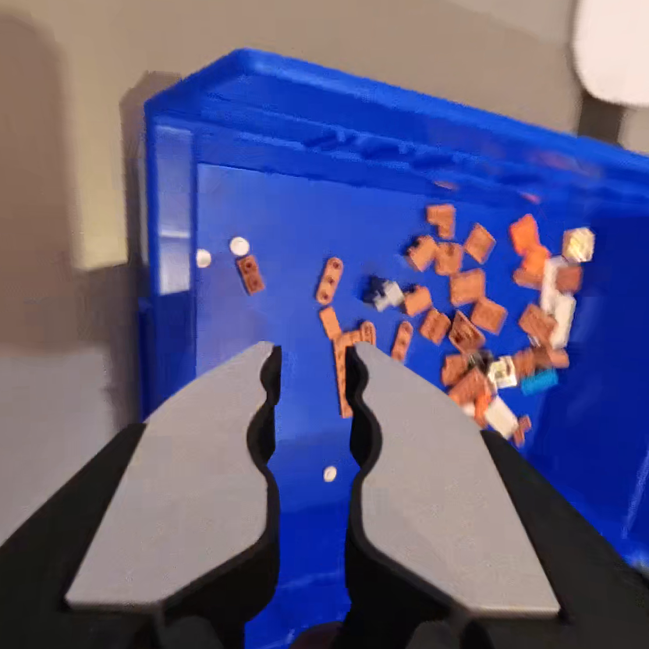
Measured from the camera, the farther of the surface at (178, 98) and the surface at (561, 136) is the surface at (561, 136).
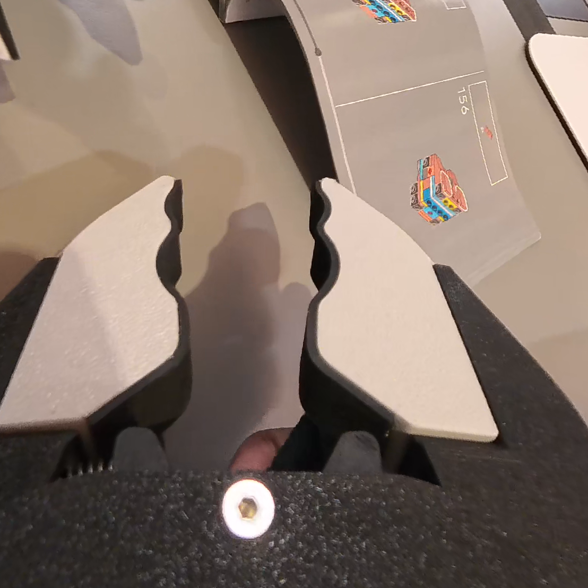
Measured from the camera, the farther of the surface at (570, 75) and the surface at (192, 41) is the surface at (570, 75).
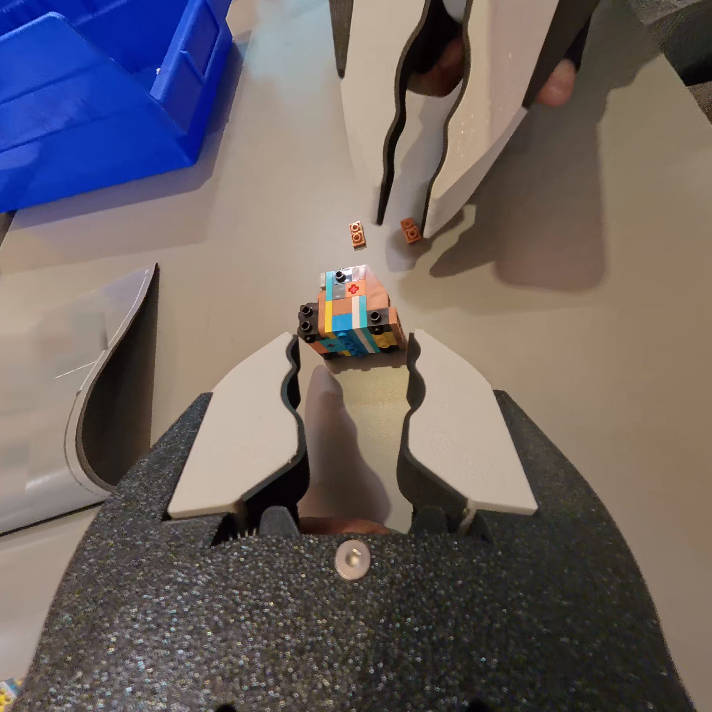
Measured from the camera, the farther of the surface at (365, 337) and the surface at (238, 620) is the surface at (365, 337).
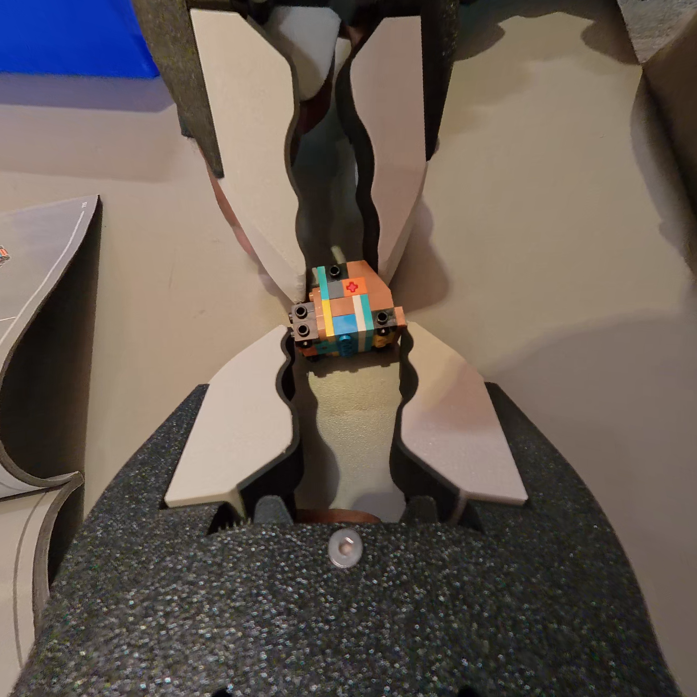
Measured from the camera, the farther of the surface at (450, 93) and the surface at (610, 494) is the surface at (450, 93).
